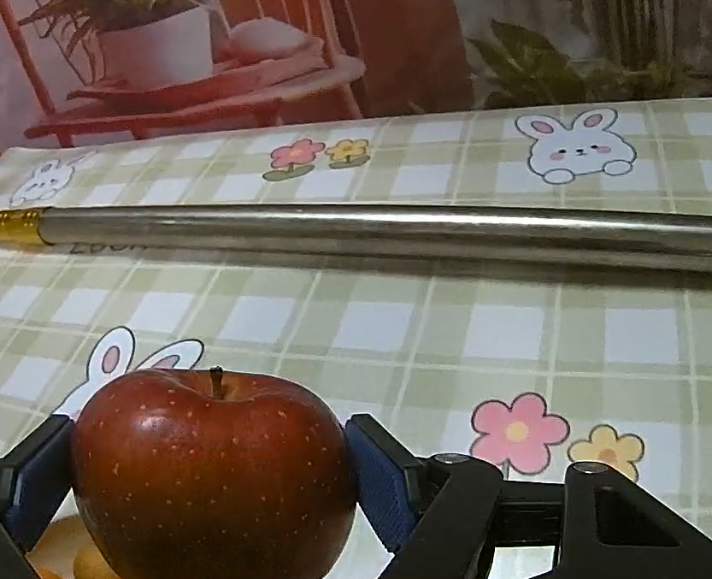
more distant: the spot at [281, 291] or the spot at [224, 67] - the spot at [224, 67]
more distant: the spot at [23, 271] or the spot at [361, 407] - the spot at [23, 271]
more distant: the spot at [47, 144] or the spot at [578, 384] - the spot at [47, 144]
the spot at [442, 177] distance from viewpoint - 15.7 inches
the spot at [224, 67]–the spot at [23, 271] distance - 13.8 inches
